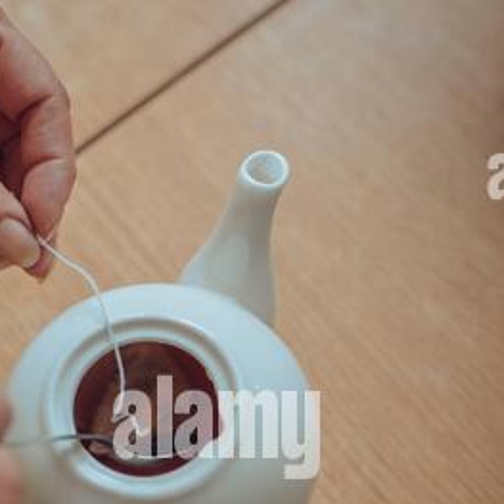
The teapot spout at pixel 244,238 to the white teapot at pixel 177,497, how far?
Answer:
~11.3 cm
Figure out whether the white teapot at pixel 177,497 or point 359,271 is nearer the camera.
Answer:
The white teapot at pixel 177,497
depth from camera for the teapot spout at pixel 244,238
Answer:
~61.8 cm
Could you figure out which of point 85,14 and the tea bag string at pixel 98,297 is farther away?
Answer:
Point 85,14
